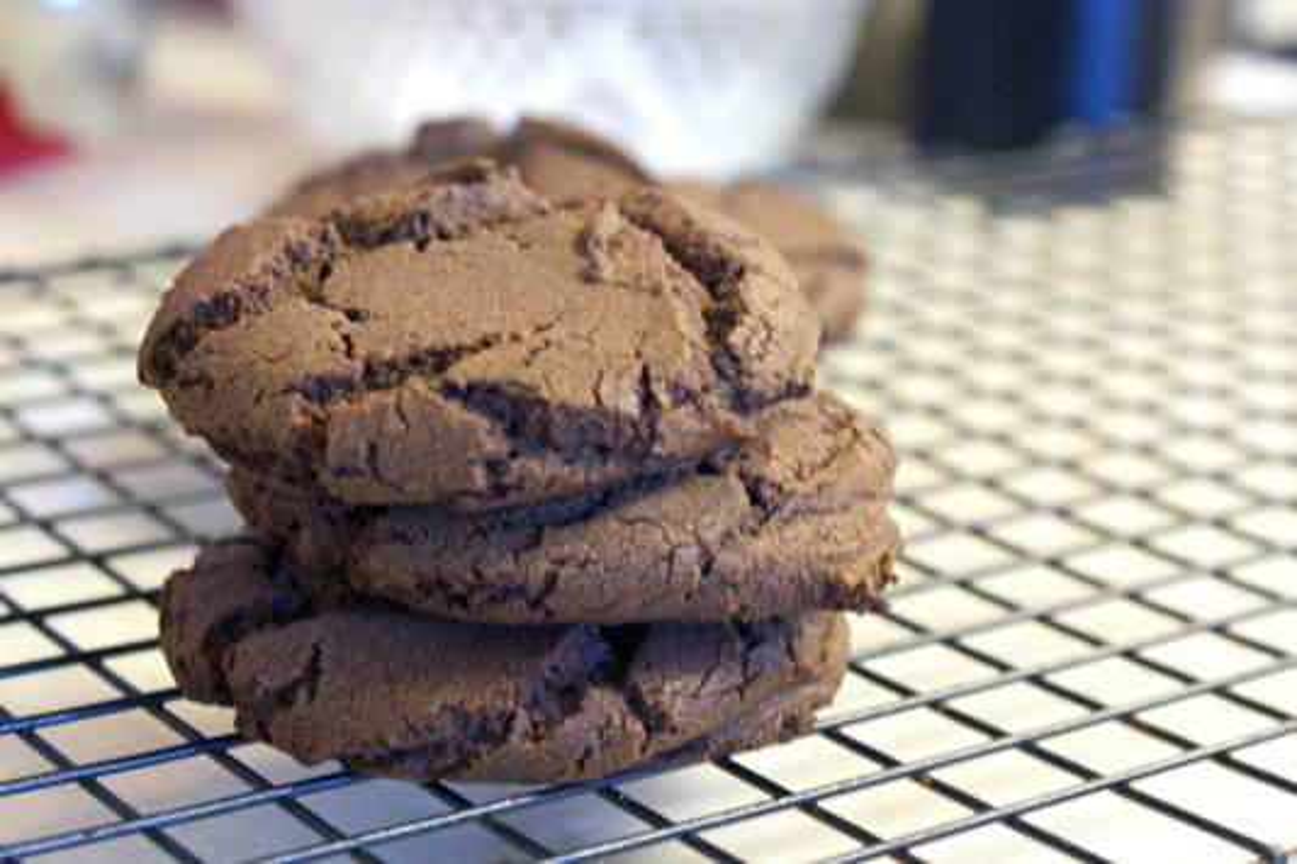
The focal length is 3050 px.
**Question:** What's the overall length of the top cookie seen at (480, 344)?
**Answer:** 7.4cm.

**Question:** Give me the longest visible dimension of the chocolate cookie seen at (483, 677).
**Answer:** 7.2cm.

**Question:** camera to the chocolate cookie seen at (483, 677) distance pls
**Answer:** 32.8cm.

